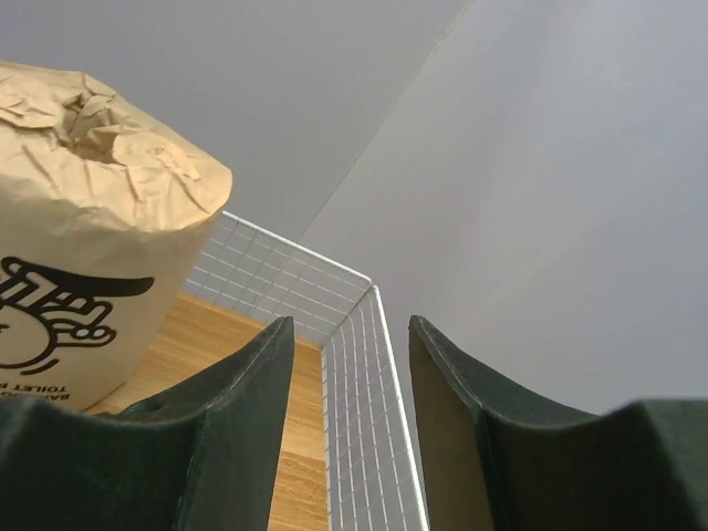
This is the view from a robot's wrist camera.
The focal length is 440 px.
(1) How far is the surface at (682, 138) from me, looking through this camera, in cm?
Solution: 29.3 centimetres
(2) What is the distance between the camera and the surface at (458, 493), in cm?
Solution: 7.8 centimetres
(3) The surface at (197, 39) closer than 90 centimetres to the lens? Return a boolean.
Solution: True
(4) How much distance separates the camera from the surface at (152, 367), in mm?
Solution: 236 millimetres
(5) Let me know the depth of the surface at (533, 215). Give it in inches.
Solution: 14.0 inches
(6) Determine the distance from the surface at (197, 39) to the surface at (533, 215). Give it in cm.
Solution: 31.8 centimetres
